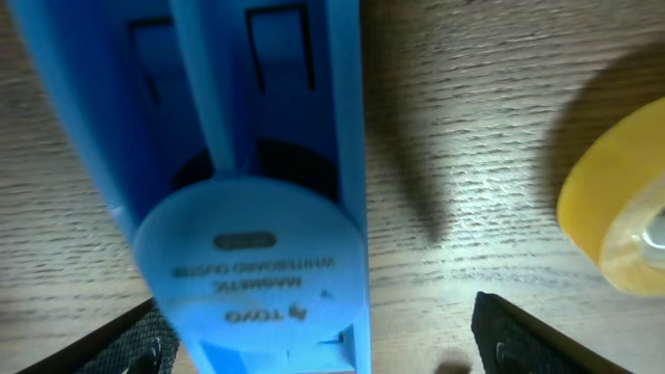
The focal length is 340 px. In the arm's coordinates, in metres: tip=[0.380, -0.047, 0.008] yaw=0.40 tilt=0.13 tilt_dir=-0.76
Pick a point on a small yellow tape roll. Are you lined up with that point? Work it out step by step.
Small yellow tape roll: pixel (610, 208)
Where the gripper would land: (328, 309)
Error right in the picture ≈ 0.069 m
Error up in the picture ≈ 0.033 m
Picture right, in the arm's axes = (cos(yaw), sin(yaw)) = (cos(0.40), sin(0.40)) = (0.921, 0.389)
Picture up, in the arm's axes = (-sin(yaw), cos(yaw)) = (-0.389, 0.921)
Move = error right · picture right + error up · picture up = 0.069 · (0.921, 0.389) + 0.033 · (-0.389, 0.921) = (0.051, 0.057) m
Goal = tip + move = (0.380, -0.047) + (0.051, 0.057) = (0.431, 0.010) m
Distance to move = √(0.051² + 0.057²) = 0.076 m
Lined up (within 0.02 m)? 0.076 ≥ 0.02, so no
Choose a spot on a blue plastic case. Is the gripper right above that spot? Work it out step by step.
Blue plastic case: pixel (204, 88)
Where the gripper would land: (328, 309)
Error right in the picture ≈ -0.022 m
Error up in the picture ≈ 0.064 m
Picture right, in the arm's axes = (cos(yaw), sin(yaw)) = (cos(0.40), sin(0.40)) = (0.921, 0.389)
Picture up, in the arm's axes = (-sin(yaw), cos(yaw)) = (-0.389, 0.921)
Move = error right · picture right + error up · picture up = -0.022 · (0.921, 0.389) + 0.064 · (-0.389, 0.921) = (-0.045, 0.050) m
Goal = tip + move = (0.380, -0.047) + (-0.045, 0.050) = (0.335, 0.003) m
Distance to move = √((-0.045)² + 0.050²) = 0.067 m
Lined up (within 0.02 m)? 0.067 ≥ 0.02, so no
